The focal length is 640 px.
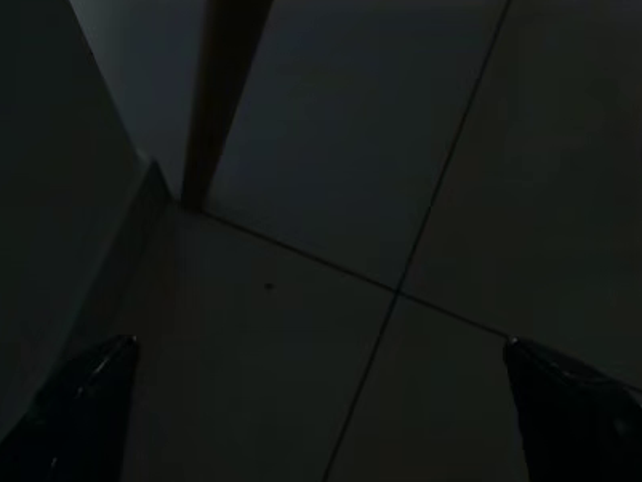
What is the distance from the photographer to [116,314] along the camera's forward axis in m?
0.664

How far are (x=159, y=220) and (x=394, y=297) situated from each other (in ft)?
0.875

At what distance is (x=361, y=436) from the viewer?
0.647 metres

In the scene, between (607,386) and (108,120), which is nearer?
(607,386)

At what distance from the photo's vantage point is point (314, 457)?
0.637 m

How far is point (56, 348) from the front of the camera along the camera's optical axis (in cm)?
59.4

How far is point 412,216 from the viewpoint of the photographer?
717 millimetres

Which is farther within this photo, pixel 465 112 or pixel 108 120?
pixel 465 112

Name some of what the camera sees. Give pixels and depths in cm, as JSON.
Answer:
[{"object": "table leg", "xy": [231, 44], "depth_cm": 46.4}]

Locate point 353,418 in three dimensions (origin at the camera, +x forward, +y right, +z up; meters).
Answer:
(0.651, 0.032, -0.182)

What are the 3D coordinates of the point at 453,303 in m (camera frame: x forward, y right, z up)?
(0.696, 0.141, -0.068)

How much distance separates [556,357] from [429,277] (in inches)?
23.67

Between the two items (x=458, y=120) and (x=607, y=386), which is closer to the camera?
(x=607, y=386)

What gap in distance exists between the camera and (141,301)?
667 millimetres

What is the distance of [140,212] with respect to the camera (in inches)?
25.59

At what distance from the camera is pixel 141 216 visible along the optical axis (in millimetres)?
654

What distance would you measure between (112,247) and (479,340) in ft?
1.283

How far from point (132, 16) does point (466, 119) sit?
0.406 m
